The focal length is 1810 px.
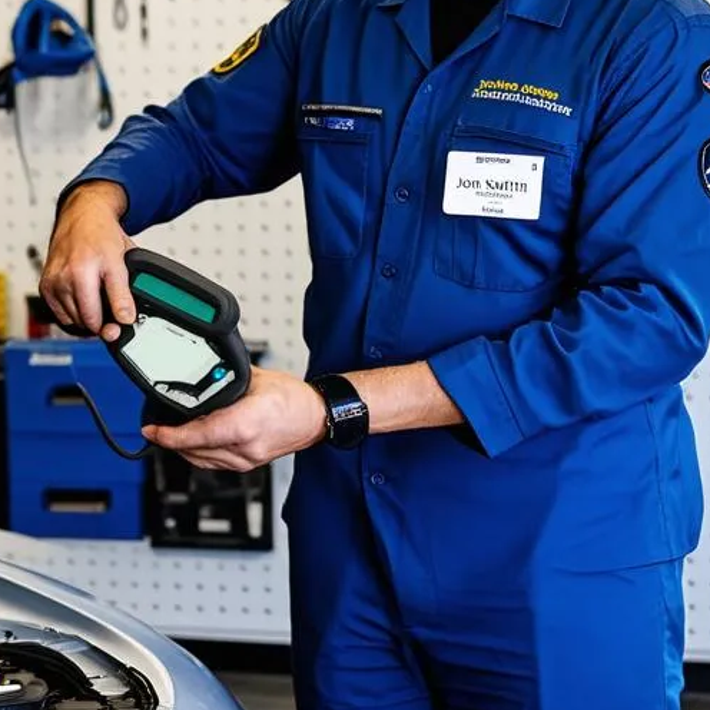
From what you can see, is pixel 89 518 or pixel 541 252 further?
pixel 89 518

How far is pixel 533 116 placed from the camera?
6.60ft

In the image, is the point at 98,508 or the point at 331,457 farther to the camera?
the point at 98,508

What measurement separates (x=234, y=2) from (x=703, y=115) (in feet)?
7.96

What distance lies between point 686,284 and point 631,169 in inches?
5.4

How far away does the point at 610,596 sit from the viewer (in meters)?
2.00

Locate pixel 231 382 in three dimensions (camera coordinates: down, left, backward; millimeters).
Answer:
(28, 124, -1814)

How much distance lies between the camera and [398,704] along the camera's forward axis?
2.12 meters

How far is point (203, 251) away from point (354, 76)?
7.16ft

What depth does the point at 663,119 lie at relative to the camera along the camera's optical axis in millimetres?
1976

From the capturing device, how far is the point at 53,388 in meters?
4.06

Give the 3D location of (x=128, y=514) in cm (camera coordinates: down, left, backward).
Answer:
(37, 52, -417)

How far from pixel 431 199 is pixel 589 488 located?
1.21ft

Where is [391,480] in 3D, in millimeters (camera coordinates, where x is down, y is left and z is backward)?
(142, -41, -2062)

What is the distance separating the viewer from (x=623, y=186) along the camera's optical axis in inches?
77.7

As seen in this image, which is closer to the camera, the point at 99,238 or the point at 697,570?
the point at 99,238

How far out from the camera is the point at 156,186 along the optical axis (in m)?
2.20

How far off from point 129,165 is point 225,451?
0.48m

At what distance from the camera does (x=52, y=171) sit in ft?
14.4

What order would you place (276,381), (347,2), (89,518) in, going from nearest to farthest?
1. (276,381)
2. (347,2)
3. (89,518)

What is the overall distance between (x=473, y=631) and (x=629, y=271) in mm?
434

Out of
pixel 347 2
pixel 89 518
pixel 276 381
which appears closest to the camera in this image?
pixel 276 381

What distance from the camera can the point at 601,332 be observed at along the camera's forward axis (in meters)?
1.89
